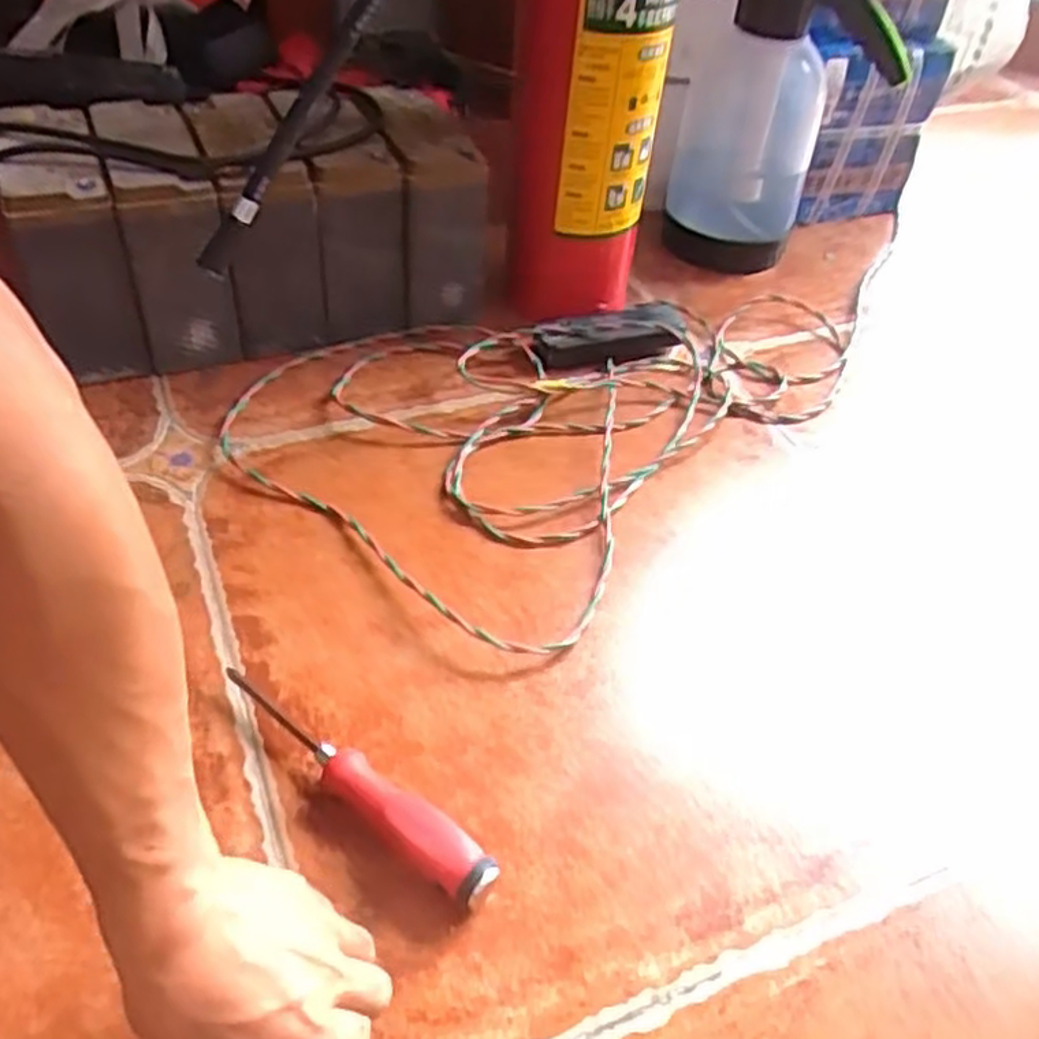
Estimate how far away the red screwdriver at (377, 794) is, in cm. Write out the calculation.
Edge pixels: (228, 666), (483, 897)
True size parallel to the image plane ~ 20.0 cm
Size in the image = sqrt((483 - 228)**2 + (897 - 666)**2) = 344 px
Focal length ~ 900 px
Depth = focal length * true size / size in the image = 900 * 20.0 / 344 = 52.3 cm
